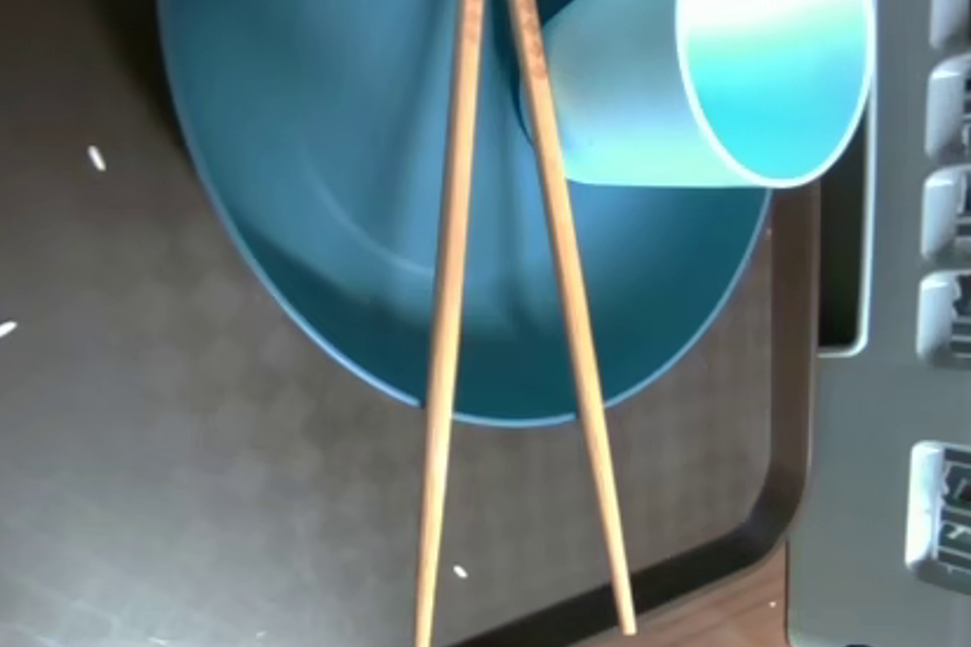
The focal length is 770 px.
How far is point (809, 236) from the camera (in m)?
0.332
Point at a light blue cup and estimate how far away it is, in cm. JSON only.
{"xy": [713, 85], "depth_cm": 24.8}
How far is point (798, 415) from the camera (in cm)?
35.2
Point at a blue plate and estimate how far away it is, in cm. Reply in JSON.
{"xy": [306, 74], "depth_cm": 22.1}
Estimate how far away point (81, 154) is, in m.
0.196
